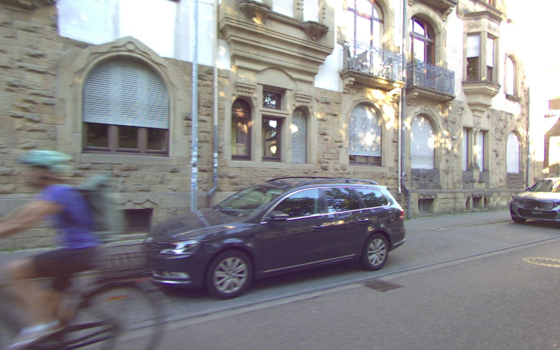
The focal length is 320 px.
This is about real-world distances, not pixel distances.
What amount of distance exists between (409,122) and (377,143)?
1895 mm

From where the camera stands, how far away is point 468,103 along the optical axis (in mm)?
14224

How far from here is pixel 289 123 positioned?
9.14 metres

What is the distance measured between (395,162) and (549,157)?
48.7 feet

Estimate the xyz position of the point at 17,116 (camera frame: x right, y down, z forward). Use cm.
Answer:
(-489, -105, 577)

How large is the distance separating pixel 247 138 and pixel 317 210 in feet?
14.2

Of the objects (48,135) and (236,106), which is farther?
(236,106)

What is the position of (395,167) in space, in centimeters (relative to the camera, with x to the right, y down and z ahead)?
(418, -25, 1159)

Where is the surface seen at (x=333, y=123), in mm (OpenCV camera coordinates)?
(1681, -1547, 10000)

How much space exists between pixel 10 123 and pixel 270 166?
5668 mm

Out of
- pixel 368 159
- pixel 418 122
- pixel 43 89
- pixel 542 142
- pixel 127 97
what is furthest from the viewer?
pixel 542 142

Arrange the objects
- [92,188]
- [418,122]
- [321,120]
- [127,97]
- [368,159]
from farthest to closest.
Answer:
[418,122], [368,159], [321,120], [127,97], [92,188]

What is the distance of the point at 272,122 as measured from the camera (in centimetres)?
1144

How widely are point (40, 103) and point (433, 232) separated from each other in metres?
9.40

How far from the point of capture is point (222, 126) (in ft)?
26.2

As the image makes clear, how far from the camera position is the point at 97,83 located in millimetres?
6709

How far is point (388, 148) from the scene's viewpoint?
11452mm

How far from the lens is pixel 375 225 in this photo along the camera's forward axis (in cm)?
531

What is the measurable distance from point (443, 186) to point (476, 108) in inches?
161

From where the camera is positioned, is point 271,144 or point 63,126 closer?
point 63,126

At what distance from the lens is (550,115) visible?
22026mm

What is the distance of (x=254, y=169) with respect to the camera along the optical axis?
8.51 m
